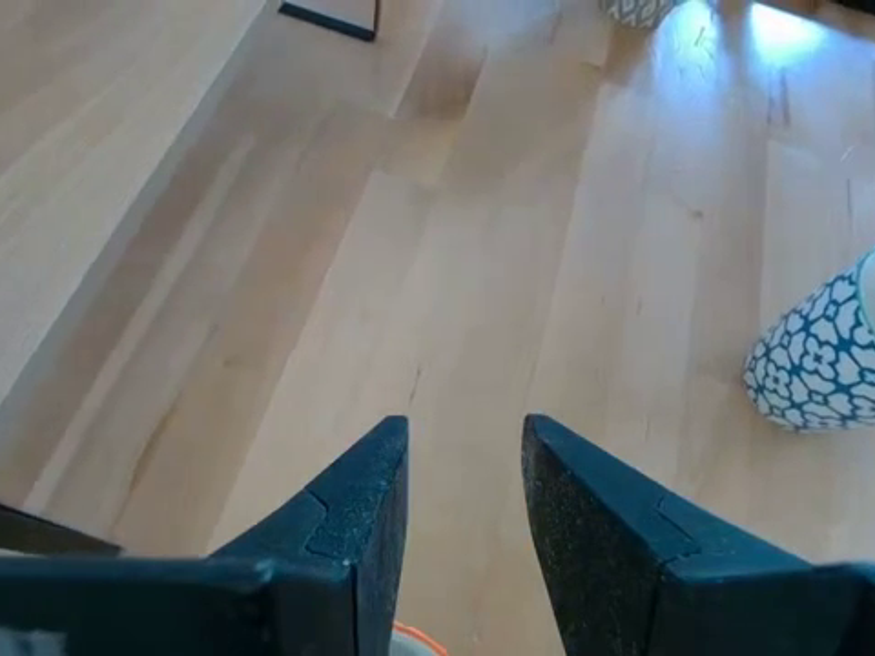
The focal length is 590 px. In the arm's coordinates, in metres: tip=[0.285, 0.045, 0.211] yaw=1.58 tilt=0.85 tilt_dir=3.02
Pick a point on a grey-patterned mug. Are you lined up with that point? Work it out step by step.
Grey-patterned mug: pixel (870, 358)
Spot straight below the gripper: (368, 573)
Error right in the image: about 0.231 m
Error up in the image: about 0.087 m
Image right, in the arm's axes = (cos(yaw), sin(yaw)) = (cos(1.58), sin(1.58)) = (-0.009, 1.000)
Image up, in the arm's axes = (-sin(yaw), cos(yaw)) = (-1.000, -0.009)
Move = error right * image right + error up * image up = 0.231 * (-0.009, 1.000) + 0.087 * (-1.000, -0.009) = (-0.089, 0.230) m
New position = tip + move = (0.285, 0.045) + (-0.089, 0.230) = (0.196, 0.275) m
Distance to move = sqrt((-0.089)^2 + 0.230^2) = 0.247 m
Lined up (within 0.02 m)? 0.247 >= 0.02, so no
